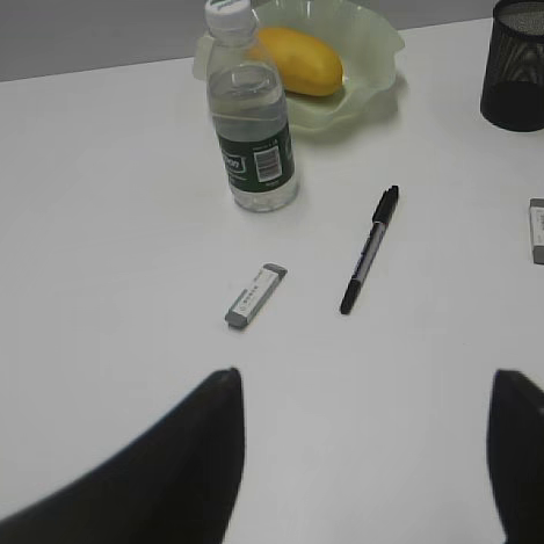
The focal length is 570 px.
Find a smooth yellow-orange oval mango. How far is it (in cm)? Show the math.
Position in the image: (309, 64)
Endpoints: (289, 29), (323, 96)
Size in pixels = sqrt((323 - 289)^2 + (96 - 29)^2) = 75 px
Physical size: about 7.9 cm
Distance = focal length * physical size / size in pixels = 570 * 7.9 / 75 = 60.0 cm
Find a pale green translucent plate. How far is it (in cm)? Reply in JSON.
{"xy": [363, 37], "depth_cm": 62.5}
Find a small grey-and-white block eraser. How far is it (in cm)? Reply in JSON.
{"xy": [541, 217], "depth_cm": 46.8}
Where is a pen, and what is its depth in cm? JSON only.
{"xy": [386, 208], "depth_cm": 48.3}
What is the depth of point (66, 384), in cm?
39.3
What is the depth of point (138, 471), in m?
0.08
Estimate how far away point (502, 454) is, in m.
0.11
